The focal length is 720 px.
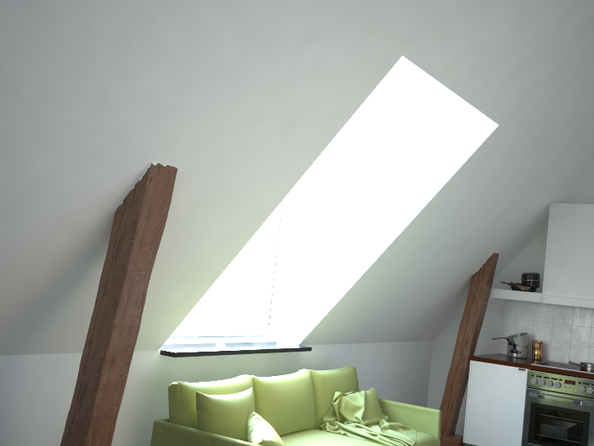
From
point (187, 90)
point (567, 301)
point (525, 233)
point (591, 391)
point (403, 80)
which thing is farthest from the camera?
point (525, 233)

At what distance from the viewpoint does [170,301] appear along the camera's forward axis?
3.92 meters

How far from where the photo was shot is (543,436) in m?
5.94

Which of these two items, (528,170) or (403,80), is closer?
(403,80)

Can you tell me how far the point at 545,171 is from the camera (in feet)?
19.1

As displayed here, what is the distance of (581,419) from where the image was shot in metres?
5.79

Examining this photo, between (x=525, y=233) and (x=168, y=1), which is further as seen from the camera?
(x=525, y=233)

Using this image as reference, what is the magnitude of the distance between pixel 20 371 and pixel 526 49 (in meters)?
3.26

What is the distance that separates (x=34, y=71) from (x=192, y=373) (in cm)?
249

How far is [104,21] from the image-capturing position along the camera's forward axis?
2447 mm

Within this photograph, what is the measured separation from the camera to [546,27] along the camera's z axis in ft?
13.6

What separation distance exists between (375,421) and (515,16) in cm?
287

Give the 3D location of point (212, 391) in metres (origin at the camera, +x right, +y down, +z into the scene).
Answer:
(-0.47, 0.95, 4.08)

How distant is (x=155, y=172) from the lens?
3084 millimetres

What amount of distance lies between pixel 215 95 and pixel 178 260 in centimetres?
103

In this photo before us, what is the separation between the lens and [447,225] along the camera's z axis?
542 cm

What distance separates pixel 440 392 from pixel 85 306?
4.71 m

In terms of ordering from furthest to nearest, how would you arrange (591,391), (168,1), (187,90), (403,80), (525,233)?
(525,233) → (591,391) → (403,80) → (187,90) → (168,1)

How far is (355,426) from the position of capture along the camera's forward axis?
193 inches

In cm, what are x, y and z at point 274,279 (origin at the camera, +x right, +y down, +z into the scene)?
(-17, 43, 546)

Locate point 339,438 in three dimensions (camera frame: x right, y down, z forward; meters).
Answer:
(0.28, 1.38, 4.60)

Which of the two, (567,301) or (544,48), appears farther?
(567,301)

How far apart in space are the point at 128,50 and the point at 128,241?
33.4 inches
